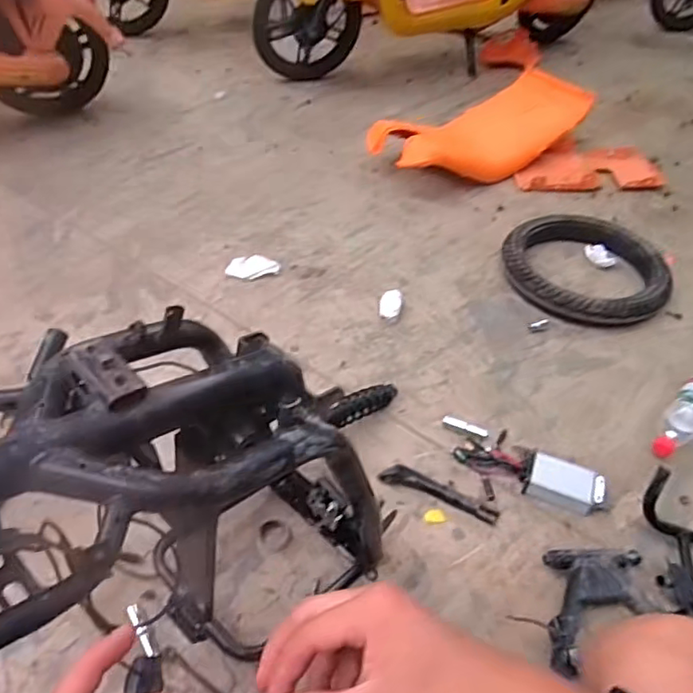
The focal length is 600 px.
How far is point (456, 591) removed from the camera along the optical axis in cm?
86.2

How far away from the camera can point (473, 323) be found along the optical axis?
125.6cm

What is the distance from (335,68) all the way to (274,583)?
69.31 inches

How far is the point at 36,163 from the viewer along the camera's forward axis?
1597mm

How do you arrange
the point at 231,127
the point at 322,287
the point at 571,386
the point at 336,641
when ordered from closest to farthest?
the point at 336,641
the point at 571,386
the point at 322,287
the point at 231,127

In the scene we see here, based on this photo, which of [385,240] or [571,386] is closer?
[571,386]

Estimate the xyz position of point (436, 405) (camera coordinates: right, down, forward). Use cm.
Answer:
(16.3, 10.8, 108.6)

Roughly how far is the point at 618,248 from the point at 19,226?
1.39 metres

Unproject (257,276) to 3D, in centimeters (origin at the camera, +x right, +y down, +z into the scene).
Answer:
(-19.5, -15.3, 131.0)

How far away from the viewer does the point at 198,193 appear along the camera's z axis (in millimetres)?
1532

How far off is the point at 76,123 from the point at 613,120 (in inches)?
62.89

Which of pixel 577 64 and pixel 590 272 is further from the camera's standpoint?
pixel 577 64

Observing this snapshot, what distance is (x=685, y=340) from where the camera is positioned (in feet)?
3.93

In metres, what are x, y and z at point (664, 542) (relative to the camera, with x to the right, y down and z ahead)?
(0.486, 0.300, 0.910)

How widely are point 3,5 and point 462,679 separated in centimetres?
179.1

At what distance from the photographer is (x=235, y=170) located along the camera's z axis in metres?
1.59

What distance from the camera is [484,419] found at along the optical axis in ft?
3.50

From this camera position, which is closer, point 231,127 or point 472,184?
point 472,184

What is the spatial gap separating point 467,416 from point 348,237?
56.4 centimetres

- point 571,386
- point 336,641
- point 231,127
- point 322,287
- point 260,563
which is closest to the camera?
point 336,641

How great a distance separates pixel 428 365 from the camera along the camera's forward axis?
1.17 metres

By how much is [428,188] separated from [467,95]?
55.0 centimetres

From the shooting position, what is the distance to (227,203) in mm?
1502
